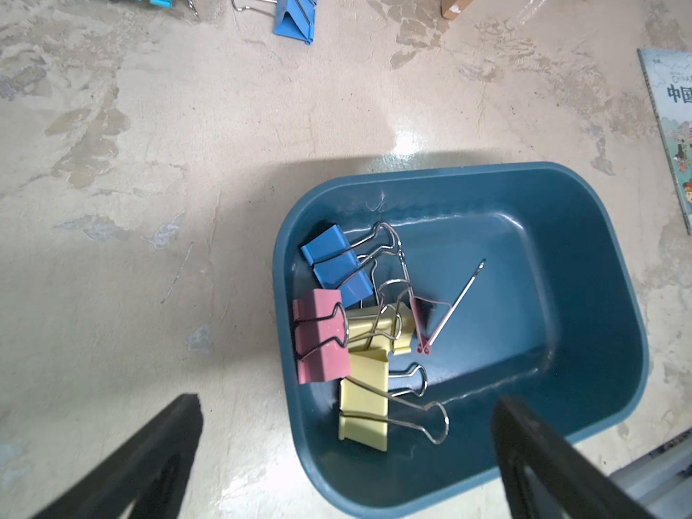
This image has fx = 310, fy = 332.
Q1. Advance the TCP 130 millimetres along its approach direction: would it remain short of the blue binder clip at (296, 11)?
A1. Yes

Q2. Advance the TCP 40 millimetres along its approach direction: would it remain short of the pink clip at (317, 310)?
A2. Yes

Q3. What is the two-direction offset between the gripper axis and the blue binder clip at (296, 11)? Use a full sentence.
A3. To line the gripper up with the blue binder clip at (296, 11) in its own frame, it should move 4.3 centimetres left and 12.5 centimetres up.

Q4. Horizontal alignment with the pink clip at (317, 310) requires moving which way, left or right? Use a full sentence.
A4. Aligning the TCP with the pink clip at (317, 310) requires a shift to the left.

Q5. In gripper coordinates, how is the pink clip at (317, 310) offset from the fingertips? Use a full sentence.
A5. Using the gripper's own axes, the move from the fingertips to the pink clip at (317, 310) is 2.0 centimetres left, 3.3 centimetres down and 8.3 centimetres forward.

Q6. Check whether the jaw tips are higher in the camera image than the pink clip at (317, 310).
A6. No.

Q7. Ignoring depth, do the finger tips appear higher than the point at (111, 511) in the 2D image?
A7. Yes.

